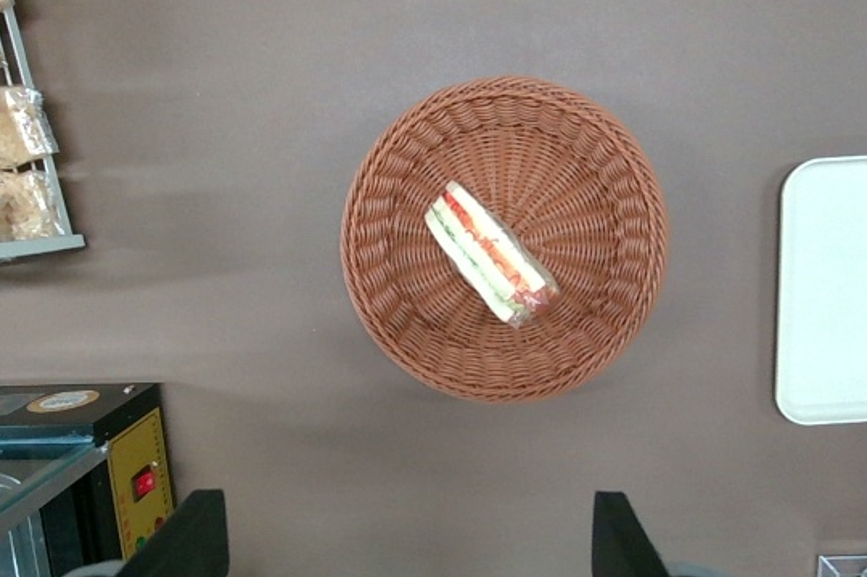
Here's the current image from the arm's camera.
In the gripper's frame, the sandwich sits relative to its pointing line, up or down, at 2.9 centimeters up.
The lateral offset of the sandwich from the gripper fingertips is 4.2 centimeters right.
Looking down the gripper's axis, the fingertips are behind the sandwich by 36.6 centimeters.
